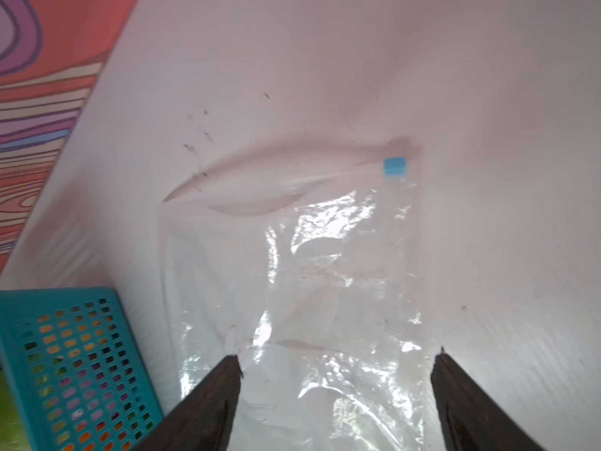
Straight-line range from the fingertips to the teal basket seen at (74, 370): 13.1 inches.
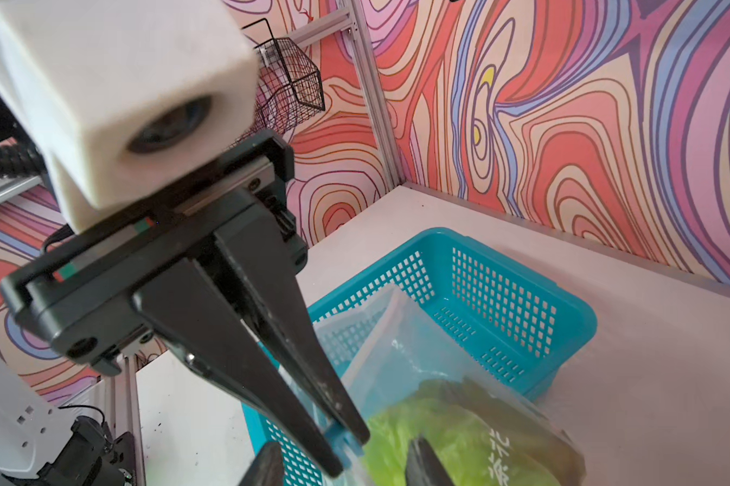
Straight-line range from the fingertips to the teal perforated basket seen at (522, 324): 16.5 inches.
